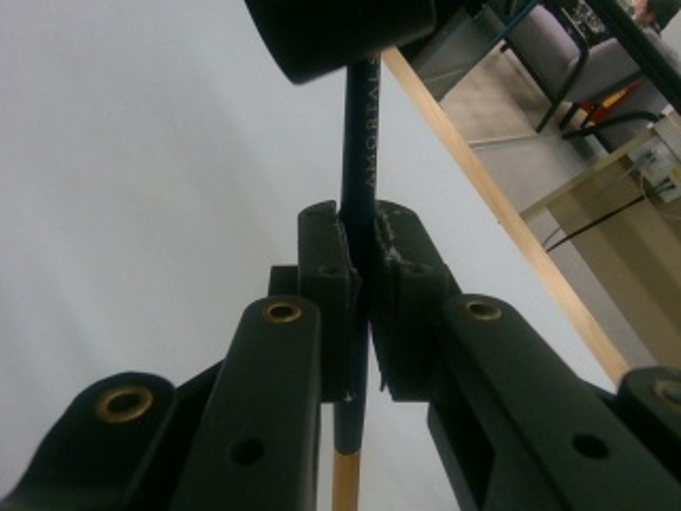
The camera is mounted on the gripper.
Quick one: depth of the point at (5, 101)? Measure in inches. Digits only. 7.3
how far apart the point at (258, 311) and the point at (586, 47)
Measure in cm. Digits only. 348.4
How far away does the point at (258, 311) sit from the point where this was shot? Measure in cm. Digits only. 7.4
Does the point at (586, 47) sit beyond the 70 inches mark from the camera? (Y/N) Y
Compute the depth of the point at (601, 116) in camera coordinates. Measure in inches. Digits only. 141.7
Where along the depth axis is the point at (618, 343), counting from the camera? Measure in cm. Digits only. 217.0
